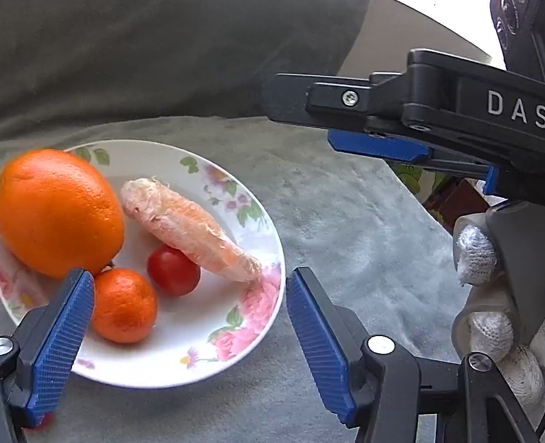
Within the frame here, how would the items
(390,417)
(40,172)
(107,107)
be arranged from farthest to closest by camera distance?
(107,107)
(40,172)
(390,417)

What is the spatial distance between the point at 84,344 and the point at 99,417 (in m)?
0.041

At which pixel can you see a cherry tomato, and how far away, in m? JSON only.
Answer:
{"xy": [173, 270], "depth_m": 0.202}

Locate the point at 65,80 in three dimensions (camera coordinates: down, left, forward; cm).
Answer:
(-12.1, 17.5, 25.7)

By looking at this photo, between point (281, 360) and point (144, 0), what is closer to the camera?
point (281, 360)

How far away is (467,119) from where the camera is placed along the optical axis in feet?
0.282

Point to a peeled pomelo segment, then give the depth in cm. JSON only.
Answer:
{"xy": [189, 228], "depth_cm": 19.7}

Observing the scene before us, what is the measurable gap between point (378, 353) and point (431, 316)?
0.826ft

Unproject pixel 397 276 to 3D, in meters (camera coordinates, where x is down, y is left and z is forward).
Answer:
(0.051, -0.115, 0.316)

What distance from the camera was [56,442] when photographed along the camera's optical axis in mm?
134

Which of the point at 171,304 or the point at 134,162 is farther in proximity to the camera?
the point at 134,162

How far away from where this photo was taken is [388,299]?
289mm

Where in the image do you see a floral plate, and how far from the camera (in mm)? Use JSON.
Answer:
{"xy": [245, 347], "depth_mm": 185}

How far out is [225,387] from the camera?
0.638 ft

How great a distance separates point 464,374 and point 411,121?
0.212 feet

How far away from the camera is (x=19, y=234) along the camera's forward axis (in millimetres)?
141

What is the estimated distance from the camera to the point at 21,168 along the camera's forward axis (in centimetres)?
14.2

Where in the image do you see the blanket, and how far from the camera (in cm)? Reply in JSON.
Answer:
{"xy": [20, 22], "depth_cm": 19.5}

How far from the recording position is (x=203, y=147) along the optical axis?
325 mm

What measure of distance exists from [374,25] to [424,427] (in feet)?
1.560

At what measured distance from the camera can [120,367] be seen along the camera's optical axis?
156 mm
